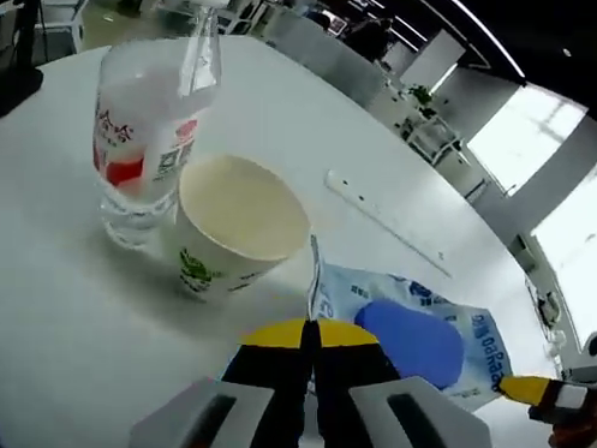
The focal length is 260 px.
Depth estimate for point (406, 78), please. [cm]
414.3
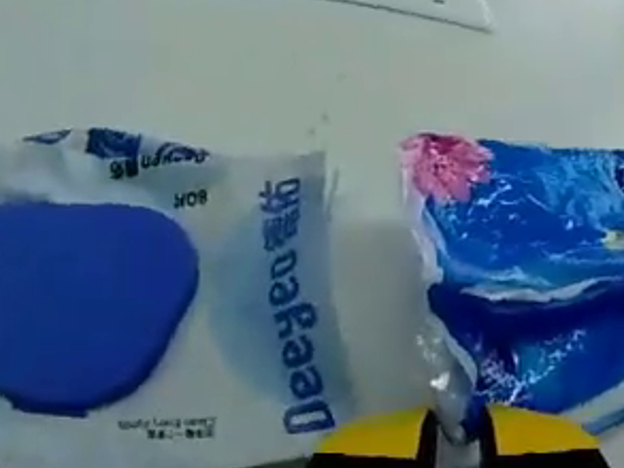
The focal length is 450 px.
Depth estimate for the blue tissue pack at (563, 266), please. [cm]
12.3
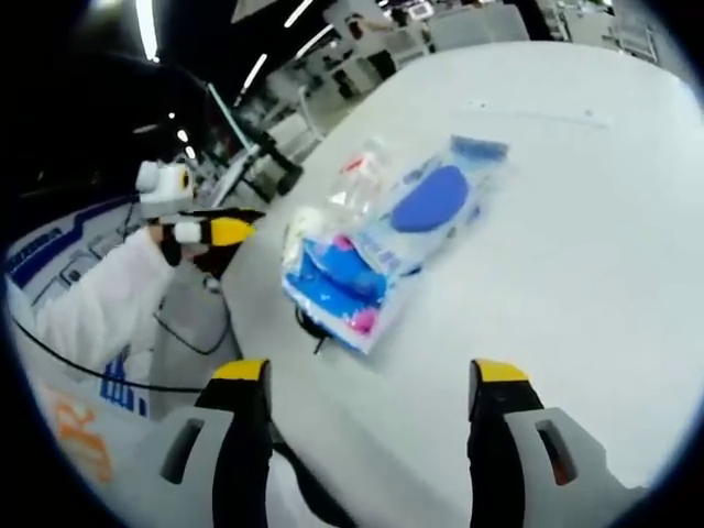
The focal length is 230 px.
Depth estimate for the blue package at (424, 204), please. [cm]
26.0
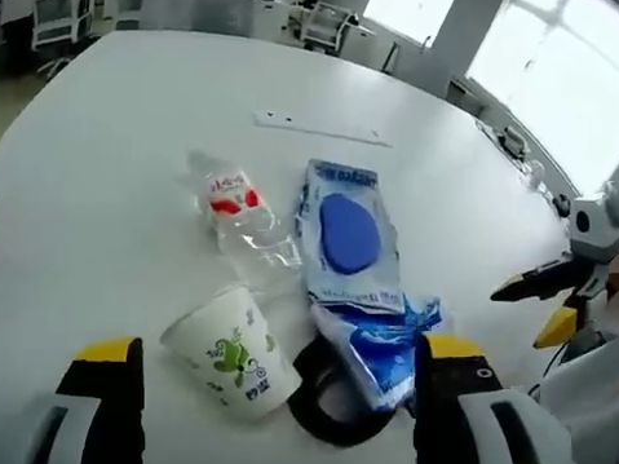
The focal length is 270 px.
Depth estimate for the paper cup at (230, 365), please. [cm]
14.3
